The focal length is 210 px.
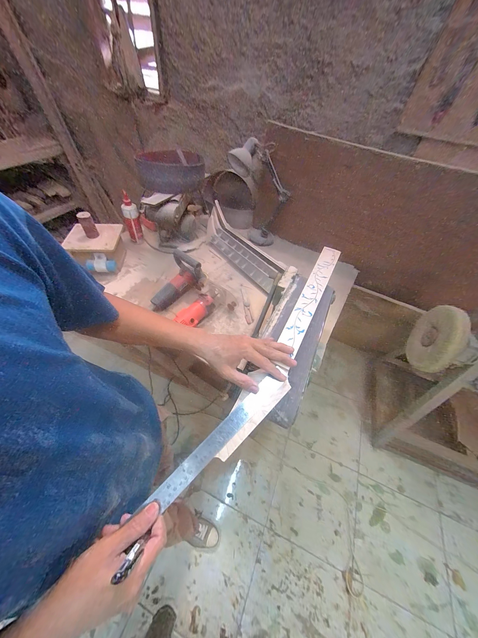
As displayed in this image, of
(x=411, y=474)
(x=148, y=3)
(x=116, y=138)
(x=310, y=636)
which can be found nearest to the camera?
(x=310, y=636)

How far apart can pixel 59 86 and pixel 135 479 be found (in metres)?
1.979

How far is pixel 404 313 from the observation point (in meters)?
1.019

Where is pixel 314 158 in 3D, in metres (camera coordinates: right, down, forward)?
(0.308, -0.656, 0.856)

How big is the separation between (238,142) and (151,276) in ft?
2.713

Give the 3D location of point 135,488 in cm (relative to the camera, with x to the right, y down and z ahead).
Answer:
(-17.9, 29.4, 36.4)

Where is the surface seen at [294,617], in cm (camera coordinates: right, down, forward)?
(21.6, 116.1, 81.7)

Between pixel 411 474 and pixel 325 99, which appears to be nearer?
pixel 325 99

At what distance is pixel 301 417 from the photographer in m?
1.283

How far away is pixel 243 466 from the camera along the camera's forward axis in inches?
43.58

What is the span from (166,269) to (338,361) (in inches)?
51.63

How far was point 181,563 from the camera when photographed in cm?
88.2

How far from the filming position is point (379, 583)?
875 millimetres

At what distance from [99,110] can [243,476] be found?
7.125ft

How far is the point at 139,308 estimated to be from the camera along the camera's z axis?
0.395 m

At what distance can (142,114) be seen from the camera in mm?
1146

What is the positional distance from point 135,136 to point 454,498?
2.611 metres

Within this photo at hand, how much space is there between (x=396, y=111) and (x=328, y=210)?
1.335 feet

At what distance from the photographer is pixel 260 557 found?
2.981 feet

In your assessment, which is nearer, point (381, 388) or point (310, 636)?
point (310, 636)

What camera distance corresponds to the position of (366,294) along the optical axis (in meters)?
1.076

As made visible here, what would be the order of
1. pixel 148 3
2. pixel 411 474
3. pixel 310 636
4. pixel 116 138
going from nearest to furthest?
pixel 310 636, pixel 148 3, pixel 411 474, pixel 116 138

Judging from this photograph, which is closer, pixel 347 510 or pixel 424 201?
pixel 424 201
